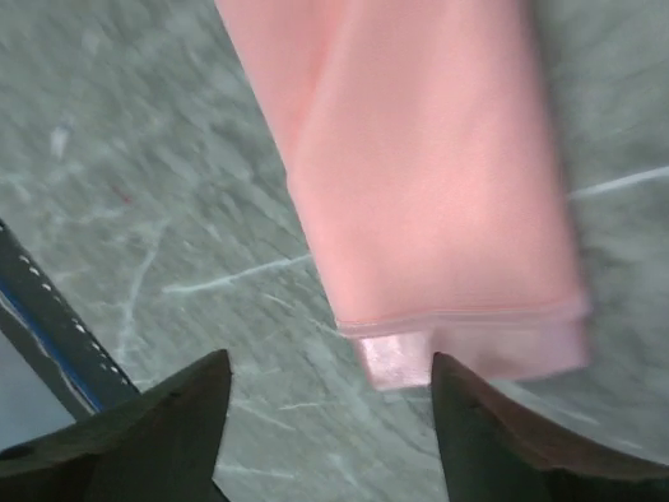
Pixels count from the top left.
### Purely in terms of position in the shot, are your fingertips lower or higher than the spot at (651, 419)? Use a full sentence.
In the shot, the fingertips appear higher than the spot at (651, 419).

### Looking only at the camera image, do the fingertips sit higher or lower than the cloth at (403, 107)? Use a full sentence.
In the camera image, the fingertips appear lower than the cloth at (403, 107).

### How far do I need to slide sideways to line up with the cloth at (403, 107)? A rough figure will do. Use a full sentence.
The lateral shift required before the jaws line up with the cloth is 21 millimeters to the right.

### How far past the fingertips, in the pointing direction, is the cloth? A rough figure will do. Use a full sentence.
The forward distance from the fingertips along the gripper's axis to the cloth is 51 millimeters.

